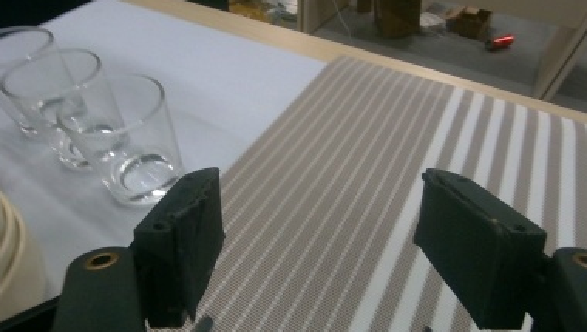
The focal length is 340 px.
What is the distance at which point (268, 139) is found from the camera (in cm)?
33.5

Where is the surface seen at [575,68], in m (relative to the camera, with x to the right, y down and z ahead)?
(1.436, -0.497, 1.716)

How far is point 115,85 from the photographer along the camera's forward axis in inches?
10.49

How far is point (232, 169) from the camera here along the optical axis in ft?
1.01

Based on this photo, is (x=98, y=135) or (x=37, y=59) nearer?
(x=98, y=135)

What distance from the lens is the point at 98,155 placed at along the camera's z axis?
23.0 cm

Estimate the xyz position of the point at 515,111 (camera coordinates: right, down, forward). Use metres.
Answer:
(0.244, -0.060, 0.371)

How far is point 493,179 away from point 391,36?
73.07 inches

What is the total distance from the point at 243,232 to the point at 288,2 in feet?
6.87

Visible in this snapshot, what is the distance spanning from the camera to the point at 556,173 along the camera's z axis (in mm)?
308

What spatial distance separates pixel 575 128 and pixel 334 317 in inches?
12.94

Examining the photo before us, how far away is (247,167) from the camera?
1.015ft

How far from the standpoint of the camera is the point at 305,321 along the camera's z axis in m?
0.22

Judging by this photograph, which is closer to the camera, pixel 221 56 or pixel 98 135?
pixel 98 135

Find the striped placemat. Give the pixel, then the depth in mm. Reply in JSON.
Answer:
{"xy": [396, 159], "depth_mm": 317}

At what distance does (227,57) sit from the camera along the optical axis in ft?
1.44

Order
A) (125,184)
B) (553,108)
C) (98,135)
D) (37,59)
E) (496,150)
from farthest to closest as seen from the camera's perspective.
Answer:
(553,108)
(496,150)
(37,59)
(125,184)
(98,135)

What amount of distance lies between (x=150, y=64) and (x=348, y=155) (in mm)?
288
